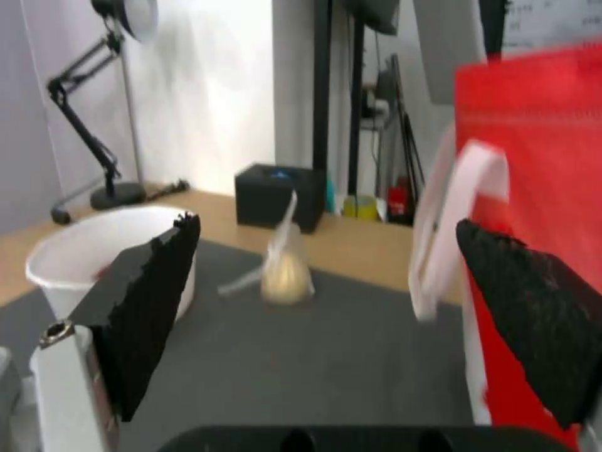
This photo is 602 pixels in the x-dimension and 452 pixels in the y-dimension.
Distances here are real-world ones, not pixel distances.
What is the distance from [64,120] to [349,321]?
125.8 cm

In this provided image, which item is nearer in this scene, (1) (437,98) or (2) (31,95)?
(2) (31,95)

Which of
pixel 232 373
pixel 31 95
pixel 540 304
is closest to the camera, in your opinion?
pixel 540 304

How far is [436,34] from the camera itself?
1419mm

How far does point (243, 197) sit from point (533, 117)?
65.3 centimetres

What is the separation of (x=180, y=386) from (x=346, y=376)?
21.0 centimetres

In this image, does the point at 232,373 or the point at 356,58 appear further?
the point at 356,58

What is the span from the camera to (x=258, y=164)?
0.850 metres

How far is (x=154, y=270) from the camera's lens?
0.297ft

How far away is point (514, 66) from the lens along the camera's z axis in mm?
176

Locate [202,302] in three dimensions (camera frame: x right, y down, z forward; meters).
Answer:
(-0.168, 0.093, 0.517)

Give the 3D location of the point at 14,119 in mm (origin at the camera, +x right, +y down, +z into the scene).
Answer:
(-1008, -288, 1070)

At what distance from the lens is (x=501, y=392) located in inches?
8.17

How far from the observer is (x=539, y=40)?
2329 millimetres

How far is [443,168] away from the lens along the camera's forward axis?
288 mm

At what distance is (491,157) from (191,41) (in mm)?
927

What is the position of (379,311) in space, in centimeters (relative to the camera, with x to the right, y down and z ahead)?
(12.7, 10.2, 50.2)

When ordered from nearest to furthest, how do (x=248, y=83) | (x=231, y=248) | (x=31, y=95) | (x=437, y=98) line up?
1. (x=231, y=248)
2. (x=248, y=83)
3. (x=31, y=95)
4. (x=437, y=98)

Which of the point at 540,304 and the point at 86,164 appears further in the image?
the point at 86,164

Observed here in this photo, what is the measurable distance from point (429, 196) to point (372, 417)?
19.9cm

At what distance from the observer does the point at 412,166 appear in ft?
8.424

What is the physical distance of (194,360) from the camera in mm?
415

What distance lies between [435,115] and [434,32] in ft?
4.325
